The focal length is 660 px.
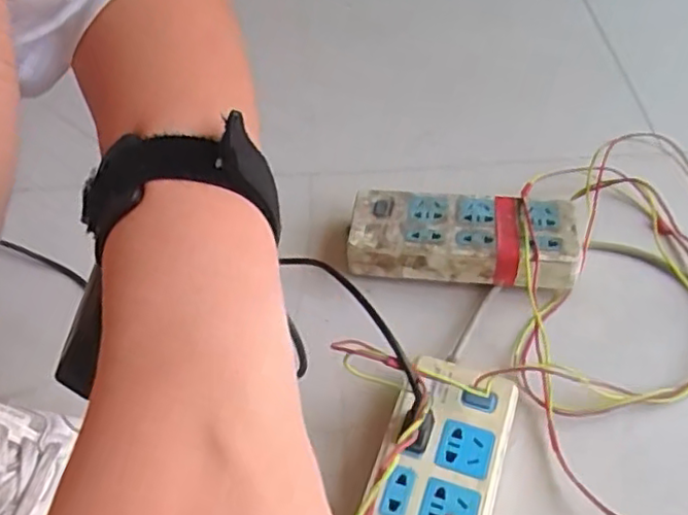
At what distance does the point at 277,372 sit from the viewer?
0.619 feet

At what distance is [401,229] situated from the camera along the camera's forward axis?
0.546 meters

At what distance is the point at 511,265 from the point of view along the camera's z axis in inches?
20.76

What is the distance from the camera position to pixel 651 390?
0.471 meters

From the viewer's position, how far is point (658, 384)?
480 mm

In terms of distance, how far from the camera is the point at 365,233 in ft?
1.776

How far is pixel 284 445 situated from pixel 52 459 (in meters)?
0.282

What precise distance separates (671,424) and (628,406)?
1.21 inches

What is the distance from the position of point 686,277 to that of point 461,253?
0.618ft

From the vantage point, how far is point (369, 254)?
1.750 feet

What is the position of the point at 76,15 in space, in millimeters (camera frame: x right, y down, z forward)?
(-103, -93, 254)

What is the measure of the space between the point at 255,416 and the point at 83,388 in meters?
0.093

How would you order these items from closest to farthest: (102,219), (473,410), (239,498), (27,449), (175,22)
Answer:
(239,498), (102,219), (175,22), (27,449), (473,410)

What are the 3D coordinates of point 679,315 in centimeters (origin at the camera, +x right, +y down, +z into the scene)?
(26.1, 4.5, 51.3)

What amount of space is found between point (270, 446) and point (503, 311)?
0.381m

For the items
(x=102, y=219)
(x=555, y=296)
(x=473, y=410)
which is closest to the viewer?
(x=102, y=219)

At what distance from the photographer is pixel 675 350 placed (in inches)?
19.48

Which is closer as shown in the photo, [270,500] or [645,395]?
[270,500]

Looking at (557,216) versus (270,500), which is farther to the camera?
(557,216)

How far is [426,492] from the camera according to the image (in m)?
0.412

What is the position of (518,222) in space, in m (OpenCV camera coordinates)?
(0.141, -0.028, 0.534)

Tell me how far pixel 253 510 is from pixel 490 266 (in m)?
0.388

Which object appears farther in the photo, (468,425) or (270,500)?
(468,425)
